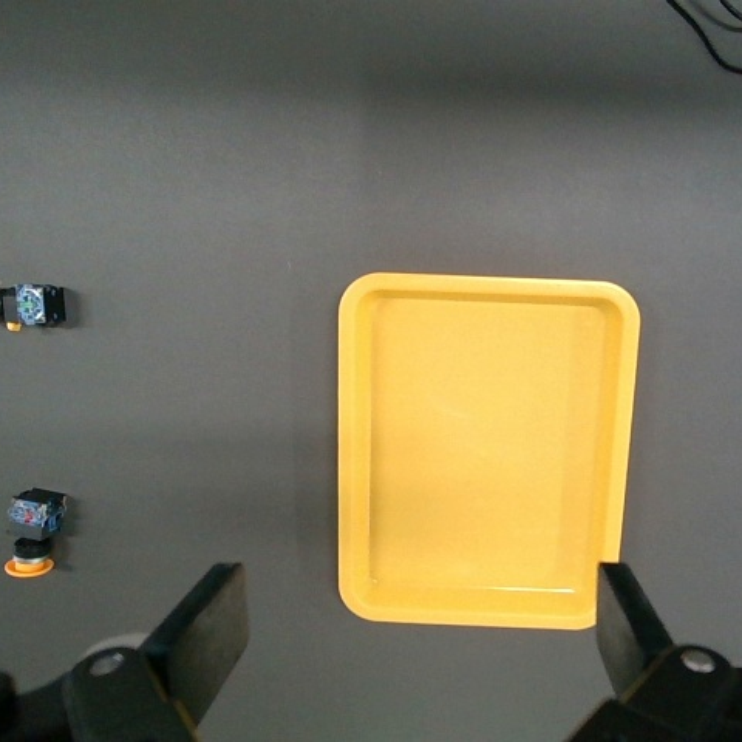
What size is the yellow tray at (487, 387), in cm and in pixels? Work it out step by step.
Real size: about 33.1 cm
Opposite edges: (477, 625), (491, 279)
Size in pixels = sqrt((491 - 477)^2 + (625 - 279)^2) = 346 px
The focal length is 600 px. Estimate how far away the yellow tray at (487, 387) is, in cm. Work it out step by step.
Distance = focal length * real size / size in pixels = 600 * 33.1 / 346 = 57.4 cm
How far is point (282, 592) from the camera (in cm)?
60.7
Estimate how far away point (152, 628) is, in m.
0.62
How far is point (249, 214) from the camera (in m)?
0.55
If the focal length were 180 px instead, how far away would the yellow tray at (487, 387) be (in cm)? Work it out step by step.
Distance = focal length * real size / size in pixels = 180 * 33.1 / 346 = 17.2 cm
